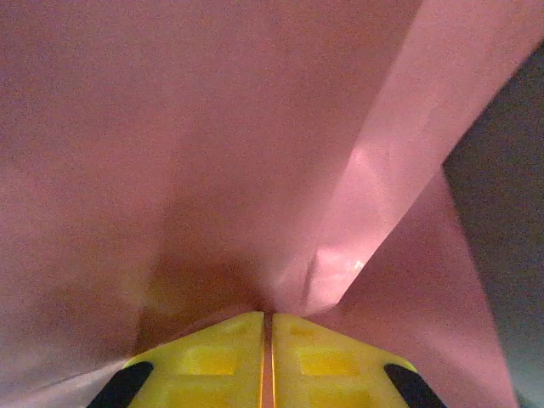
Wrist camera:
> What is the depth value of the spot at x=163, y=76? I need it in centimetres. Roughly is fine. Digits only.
6
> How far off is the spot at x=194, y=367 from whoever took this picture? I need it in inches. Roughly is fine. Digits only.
3
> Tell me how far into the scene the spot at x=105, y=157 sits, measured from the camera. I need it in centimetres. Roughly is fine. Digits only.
6
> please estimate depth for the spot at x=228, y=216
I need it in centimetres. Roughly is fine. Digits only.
8
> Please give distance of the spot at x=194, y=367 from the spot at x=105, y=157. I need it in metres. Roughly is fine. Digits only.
0.05
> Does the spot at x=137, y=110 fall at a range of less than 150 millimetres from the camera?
yes
